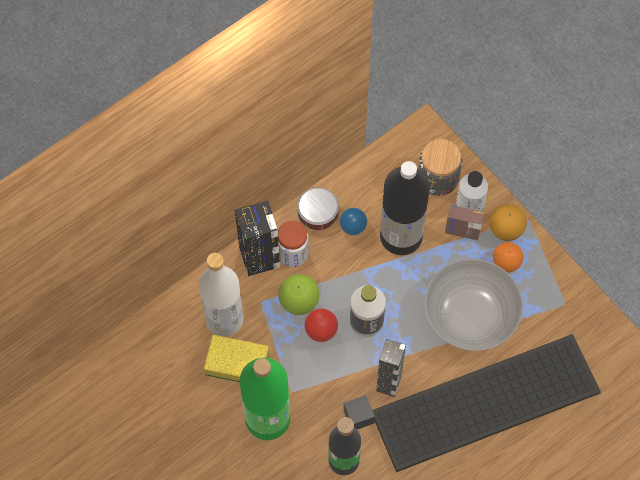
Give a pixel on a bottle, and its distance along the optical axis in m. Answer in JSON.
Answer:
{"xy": [367, 311], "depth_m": 3.005}

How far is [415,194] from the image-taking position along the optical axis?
2956mm

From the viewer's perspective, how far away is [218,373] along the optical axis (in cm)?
305.2

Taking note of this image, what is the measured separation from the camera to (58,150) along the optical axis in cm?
287.4

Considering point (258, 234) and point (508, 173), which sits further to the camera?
point (508, 173)

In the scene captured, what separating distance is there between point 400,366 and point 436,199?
17.61 inches

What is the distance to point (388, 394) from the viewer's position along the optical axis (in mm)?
3059

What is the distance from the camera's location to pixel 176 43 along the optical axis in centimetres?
419.1

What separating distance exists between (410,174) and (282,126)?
60.7 centimetres

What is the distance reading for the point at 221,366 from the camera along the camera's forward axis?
3.048 m

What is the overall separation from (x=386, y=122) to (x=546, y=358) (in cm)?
118.4

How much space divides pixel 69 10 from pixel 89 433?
157.9 centimetres

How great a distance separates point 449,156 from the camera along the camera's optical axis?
10.365 ft

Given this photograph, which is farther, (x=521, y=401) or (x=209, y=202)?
(x=209, y=202)

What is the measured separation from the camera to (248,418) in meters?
2.947

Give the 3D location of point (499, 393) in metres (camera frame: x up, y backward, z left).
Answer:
(-0.300, -3.047, -0.351)

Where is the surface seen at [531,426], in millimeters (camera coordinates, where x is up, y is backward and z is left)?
(-364, -3037, -412)
